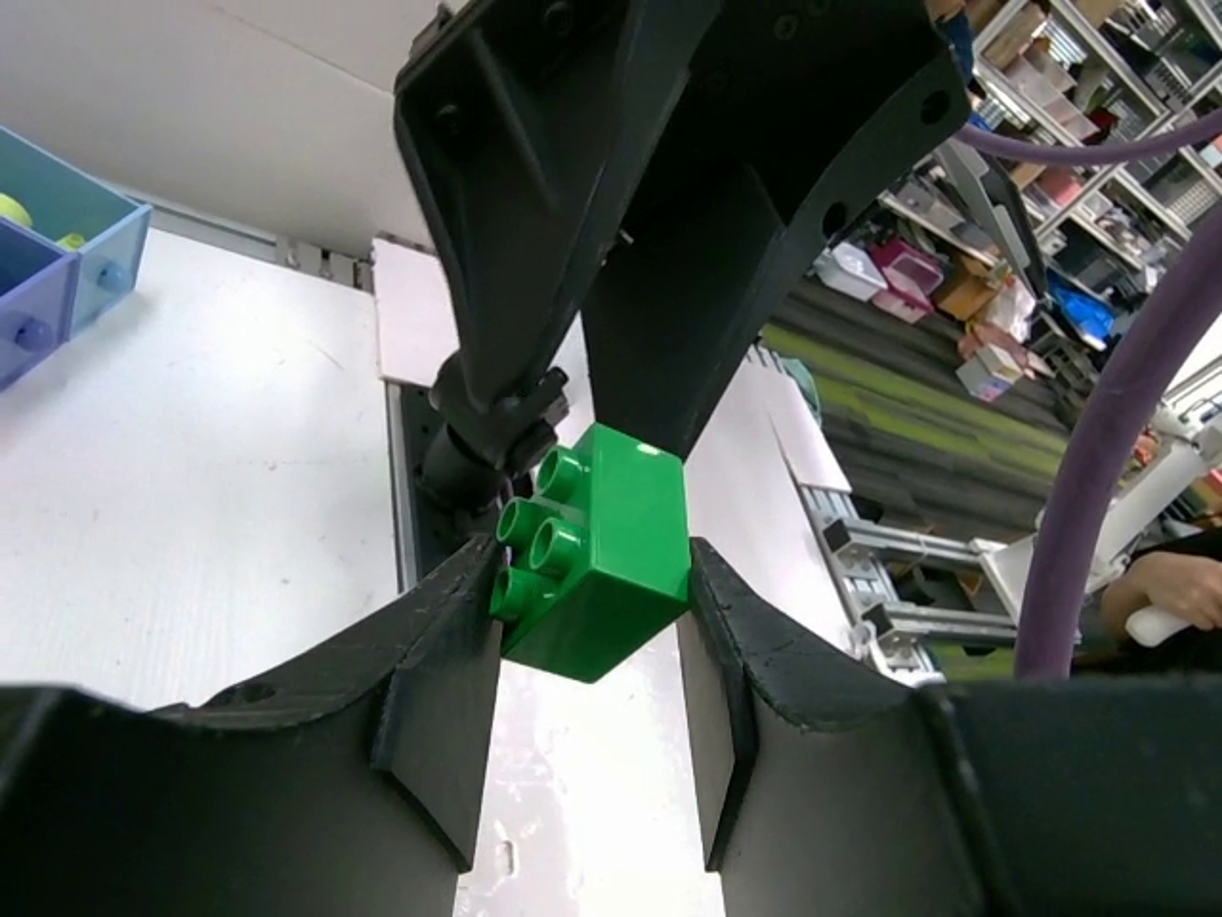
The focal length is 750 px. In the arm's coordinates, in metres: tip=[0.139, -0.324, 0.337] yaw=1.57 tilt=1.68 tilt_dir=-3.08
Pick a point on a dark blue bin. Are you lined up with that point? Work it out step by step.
Dark blue bin: pixel (41, 272)
Where the gripper would land if lowered vertically: (587, 550)
Error right in the picture ≈ -0.226 m
Error up in the picture ≈ 0.286 m
Picture right, in the arm's axes = (cos(yaw), sin(yaw)) = (cos(1.57), sin(1.57)) = (0.001, 1.000)
Picture up, in the arm's axes = (-sin(yaw), cos(yaw)) = (-1.000, 0.001)
Move = error right × picture right + error up × picture up = -0.226 × (0.001, 1.000) + 0.286 × (-1.000, 0.001) = (-0.286, -0.226) m
New position = tip + move = (0.139, -0.324) + (-0.286, -0.226) = (-0.147, -0.550) m
Distance to move = √((-0.286)² + (-0.226)²) = 0.365 m
Lined up (within 0.02 m)? 0.365 ≥ 0.02, so no
